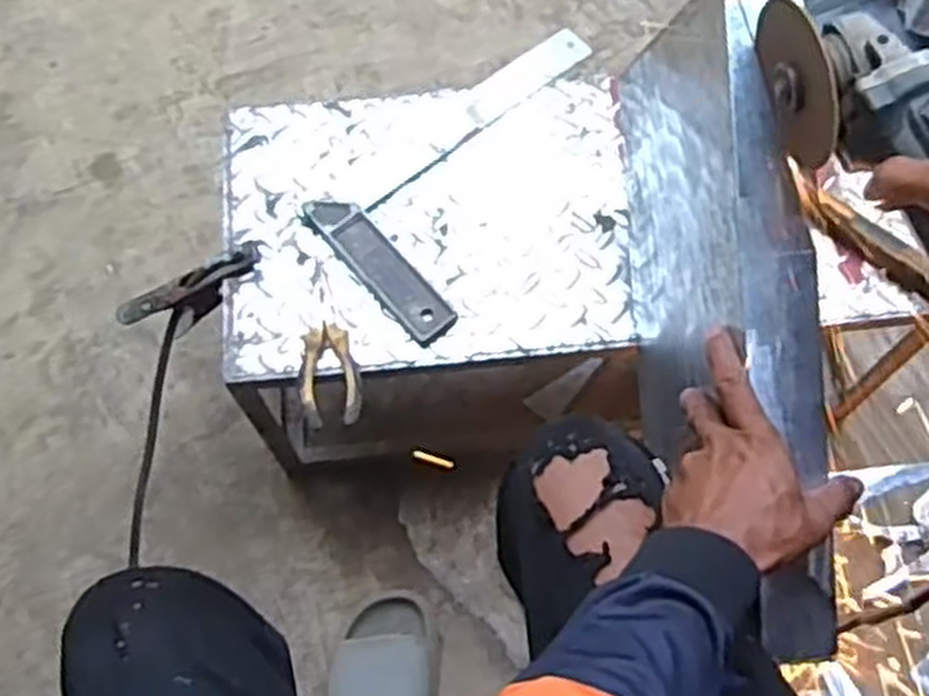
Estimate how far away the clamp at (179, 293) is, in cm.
91.9
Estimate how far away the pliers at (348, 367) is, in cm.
84.0
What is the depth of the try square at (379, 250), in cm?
92.8
